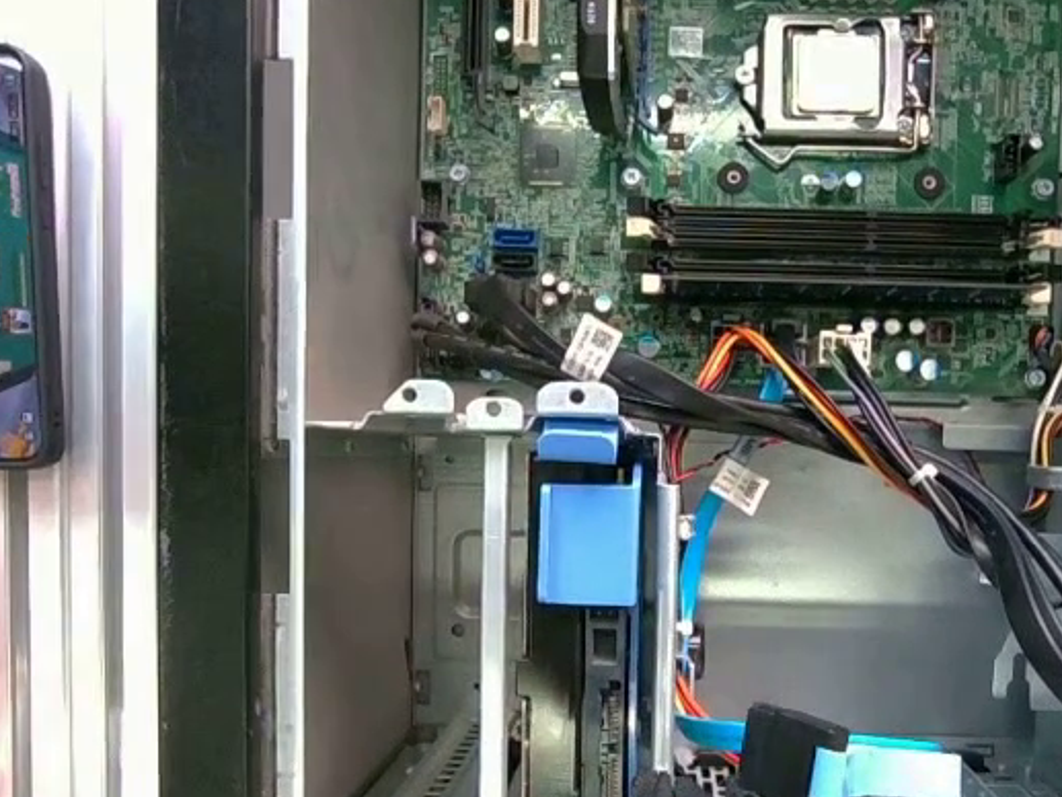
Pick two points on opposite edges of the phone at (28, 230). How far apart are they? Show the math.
Physical span: about 16.1 cm
Endpoints: (28, 56), (28, 467)
Span in the image = 467 - 56 = 411 px
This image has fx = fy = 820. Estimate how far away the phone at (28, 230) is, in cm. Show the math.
Distance from the camera = focal length * physical span / span in the image = 820 * 16.1 / 411 = 32.1 cm
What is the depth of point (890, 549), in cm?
33.2
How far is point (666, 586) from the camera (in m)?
0.187
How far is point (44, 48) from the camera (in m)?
0.325
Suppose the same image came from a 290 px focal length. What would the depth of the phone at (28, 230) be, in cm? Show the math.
Distance from the camera = focal length * physical span / span in the image = 290 * 16.1 / 411 = 11.4 cm
